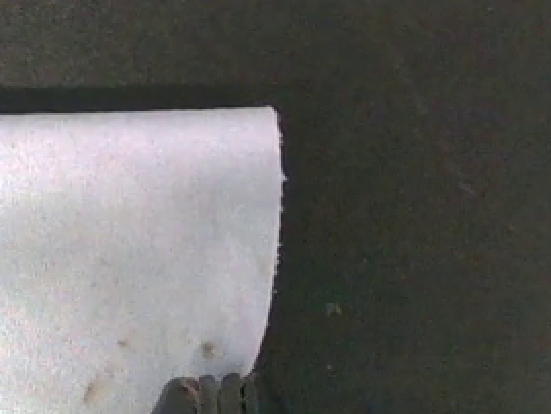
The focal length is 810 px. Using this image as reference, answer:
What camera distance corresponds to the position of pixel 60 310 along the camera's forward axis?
95mm

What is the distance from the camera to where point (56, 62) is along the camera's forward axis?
0.300 ft

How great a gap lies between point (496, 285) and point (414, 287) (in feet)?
0.034

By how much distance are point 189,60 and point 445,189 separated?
35 mm

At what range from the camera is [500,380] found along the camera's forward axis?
0.353 ft

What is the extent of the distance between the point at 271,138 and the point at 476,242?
29mm

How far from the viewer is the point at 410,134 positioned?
0.099 m

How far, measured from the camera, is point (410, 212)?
0.101m

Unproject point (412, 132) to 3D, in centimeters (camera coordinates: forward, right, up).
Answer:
(9.9, 1.7, 0.9)

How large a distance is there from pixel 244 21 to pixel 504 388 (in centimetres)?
5.7

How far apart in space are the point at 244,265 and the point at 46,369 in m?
0.027

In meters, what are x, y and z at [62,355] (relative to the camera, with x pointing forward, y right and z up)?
(0.096, -0.026, -0.018)

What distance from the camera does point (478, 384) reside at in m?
0.107

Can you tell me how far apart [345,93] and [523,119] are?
0.022 meters

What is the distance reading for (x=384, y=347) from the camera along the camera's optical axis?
104 mm

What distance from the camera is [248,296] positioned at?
9.8 cm

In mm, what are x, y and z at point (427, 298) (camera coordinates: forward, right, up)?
(104, 19, -11)

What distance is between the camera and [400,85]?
9.8 centimetres
